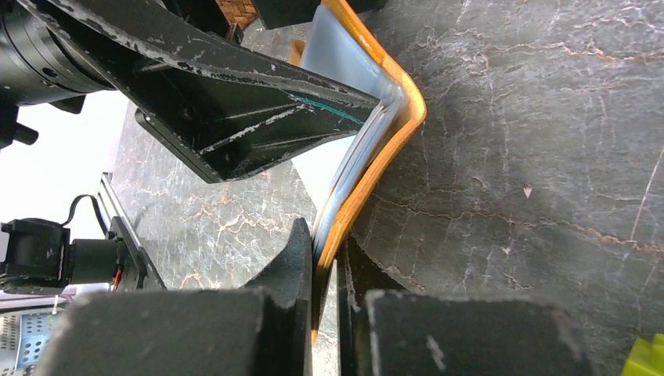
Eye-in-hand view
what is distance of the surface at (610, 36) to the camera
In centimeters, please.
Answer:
11.6 centimeters
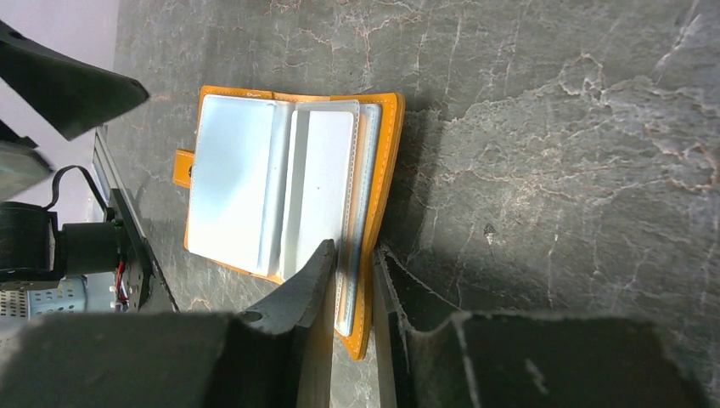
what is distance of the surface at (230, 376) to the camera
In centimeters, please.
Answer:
3.7 centimeters
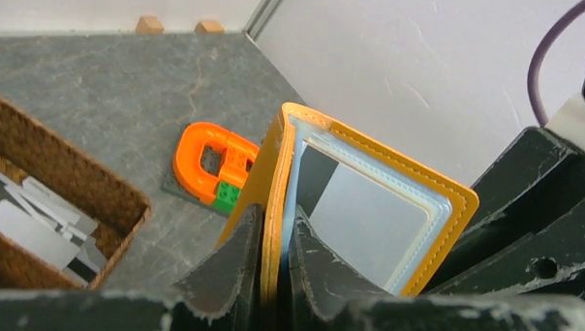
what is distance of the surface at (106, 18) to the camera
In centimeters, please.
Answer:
63.9 centimeters
